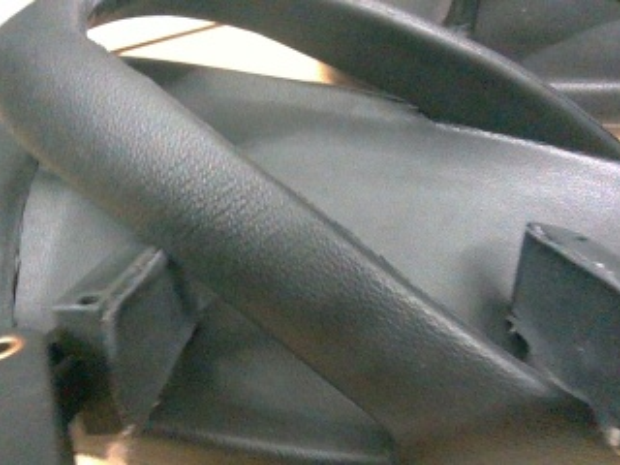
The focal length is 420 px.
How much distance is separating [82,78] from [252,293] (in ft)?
0.170

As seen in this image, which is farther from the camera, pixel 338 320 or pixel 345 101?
pixel 345 101

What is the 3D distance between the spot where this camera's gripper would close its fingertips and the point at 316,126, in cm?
4.7

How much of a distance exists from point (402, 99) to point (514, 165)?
1.57 inches

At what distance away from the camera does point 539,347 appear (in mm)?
84

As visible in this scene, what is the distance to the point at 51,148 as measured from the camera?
0.244 ft

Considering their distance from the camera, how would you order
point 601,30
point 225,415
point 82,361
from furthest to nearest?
1. point 601,30
2. point 225,415
3. point 82,361

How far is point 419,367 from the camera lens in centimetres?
6.5

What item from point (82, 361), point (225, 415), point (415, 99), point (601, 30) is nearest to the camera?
point (82, 361)

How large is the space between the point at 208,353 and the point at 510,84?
0.107 m

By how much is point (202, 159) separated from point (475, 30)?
164 millimetres

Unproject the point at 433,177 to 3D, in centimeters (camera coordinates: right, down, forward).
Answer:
(3.7, -1.6, 12.5)

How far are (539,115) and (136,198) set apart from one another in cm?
11.3

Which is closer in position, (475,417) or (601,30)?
(475,417)

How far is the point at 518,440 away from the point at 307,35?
0.116 m

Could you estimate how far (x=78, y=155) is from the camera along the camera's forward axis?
7.2 cm

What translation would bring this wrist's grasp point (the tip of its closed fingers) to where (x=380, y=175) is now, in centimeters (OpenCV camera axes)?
(1.0, -2.5, 1.2)

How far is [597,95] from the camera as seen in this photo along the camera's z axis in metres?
0.167

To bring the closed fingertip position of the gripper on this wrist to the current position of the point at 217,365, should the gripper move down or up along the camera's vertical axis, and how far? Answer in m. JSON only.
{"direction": "down", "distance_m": 0.022}

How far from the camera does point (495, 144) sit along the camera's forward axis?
0.130m

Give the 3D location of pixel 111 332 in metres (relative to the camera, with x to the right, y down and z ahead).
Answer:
(-0.029, 0.015, 0.062)

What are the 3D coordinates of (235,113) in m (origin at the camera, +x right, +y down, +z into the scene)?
(-0.025, -0.039, 0.139)

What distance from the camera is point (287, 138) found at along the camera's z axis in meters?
0.133

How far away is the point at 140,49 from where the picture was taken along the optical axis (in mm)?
180

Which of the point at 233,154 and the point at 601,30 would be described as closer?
the point at 233,154

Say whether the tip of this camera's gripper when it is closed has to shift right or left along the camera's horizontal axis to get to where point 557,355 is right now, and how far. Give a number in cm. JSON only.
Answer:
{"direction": "right", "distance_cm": 3.6}

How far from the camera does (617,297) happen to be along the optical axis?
6.6cm
